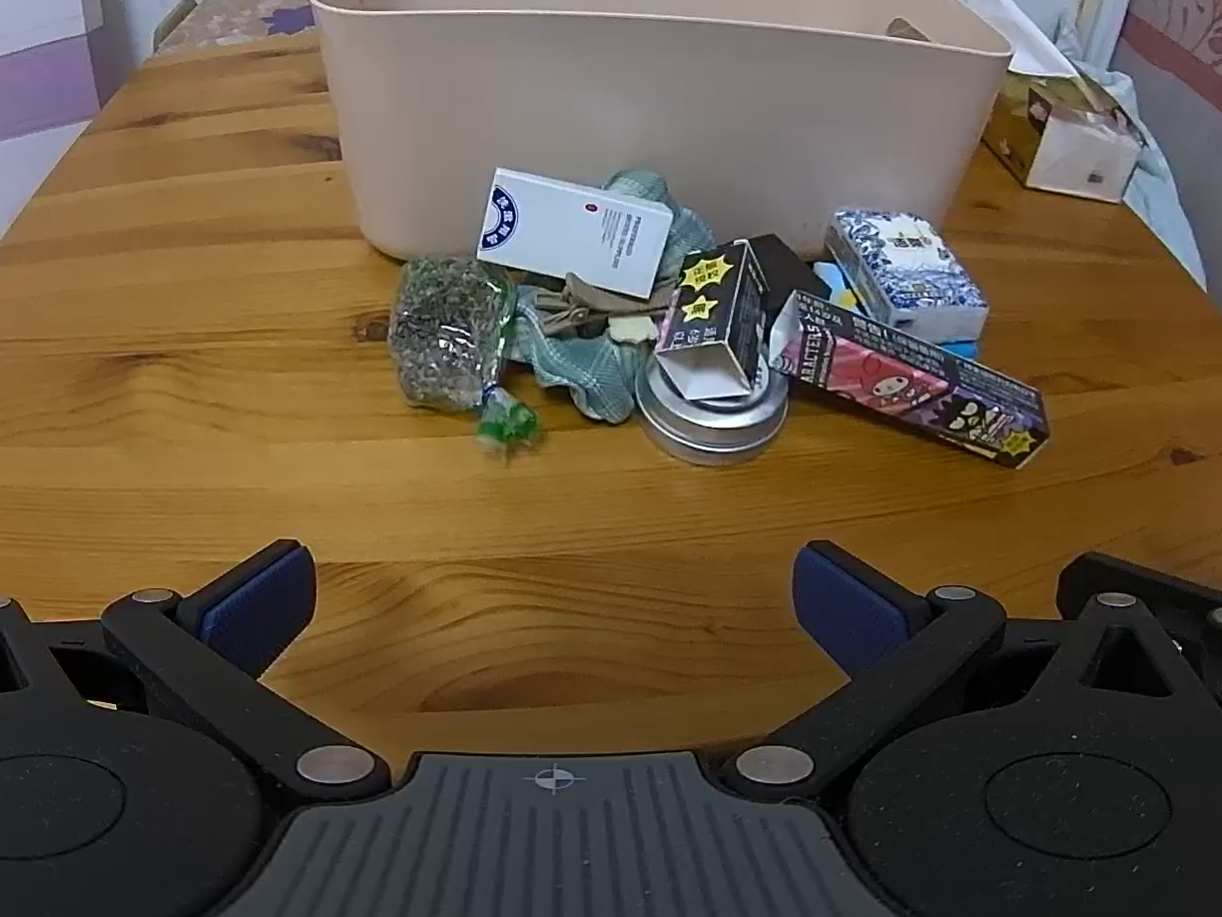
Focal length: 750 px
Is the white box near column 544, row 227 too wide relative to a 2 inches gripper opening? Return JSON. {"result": false}
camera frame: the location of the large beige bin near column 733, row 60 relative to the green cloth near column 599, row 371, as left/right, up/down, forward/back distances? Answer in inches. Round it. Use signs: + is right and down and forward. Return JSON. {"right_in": 2, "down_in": -4, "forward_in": 0}
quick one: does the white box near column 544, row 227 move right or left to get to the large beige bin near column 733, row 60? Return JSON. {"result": "right"}
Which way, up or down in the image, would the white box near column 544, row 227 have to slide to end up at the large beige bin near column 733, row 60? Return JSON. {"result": "up"}
